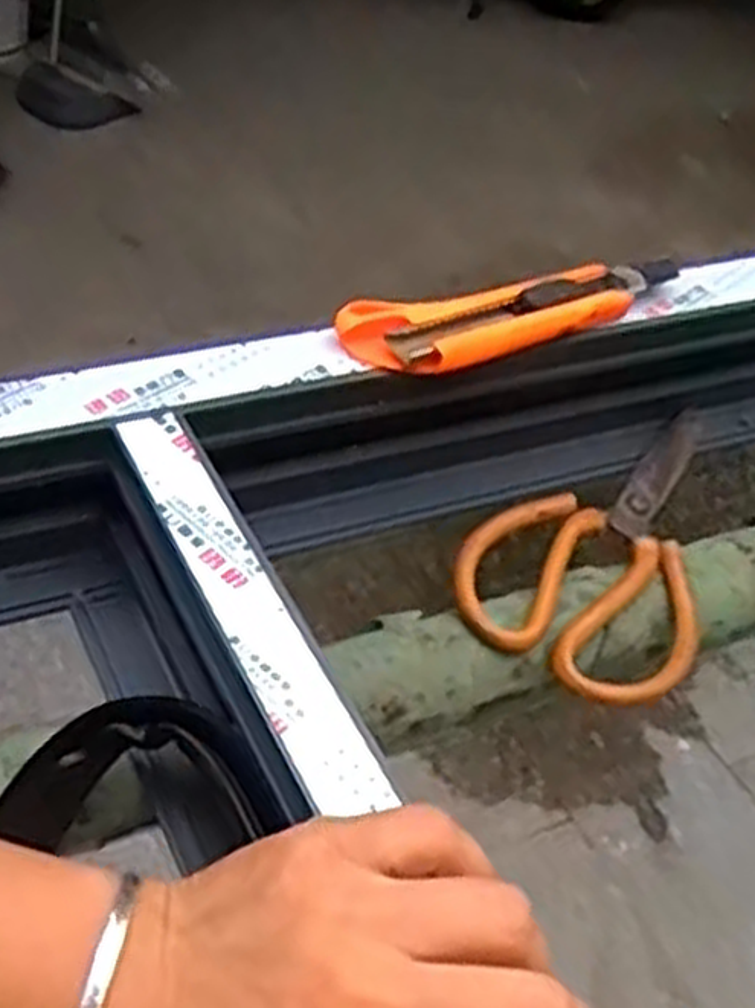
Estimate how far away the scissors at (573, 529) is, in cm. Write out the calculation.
Edges: (674, 417), (672, 689)
Physical size across the view ≈ 12.4 cm
Apparent size = sqrt((674 - 672)^2 + (689 - 417)^2) = 272 px
Focal length ≈ 1160 px
Distance = focal length * physical size / apparent size = 1160 * 12.4 / 272 = 52.9 cm
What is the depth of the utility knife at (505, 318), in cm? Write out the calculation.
Edges: (333, 327), (676, 275)
Physical size across the view ≈ 15.2 cm
Apparent size = sqrt((676 - 333)^2 + (327 - 275)^2) = 347 px
Distance = focal length * physical size / apparent size = 1160 * 15.2 / 347 = 50.8 cm
